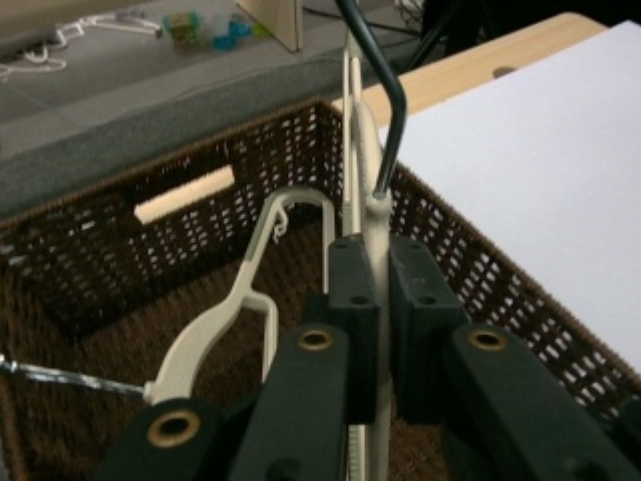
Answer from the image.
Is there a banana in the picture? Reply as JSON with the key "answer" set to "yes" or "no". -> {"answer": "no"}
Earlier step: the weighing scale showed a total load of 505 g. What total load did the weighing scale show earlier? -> 505 g
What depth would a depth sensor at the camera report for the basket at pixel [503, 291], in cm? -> It's about 25.9 centimeters away.
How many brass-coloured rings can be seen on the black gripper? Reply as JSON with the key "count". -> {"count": 3}
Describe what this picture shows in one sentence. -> A black gripper holds a pale hanger with a dark metal hook over a dark brown woven basket that has another pale hanger in it, with a white surface to the right.
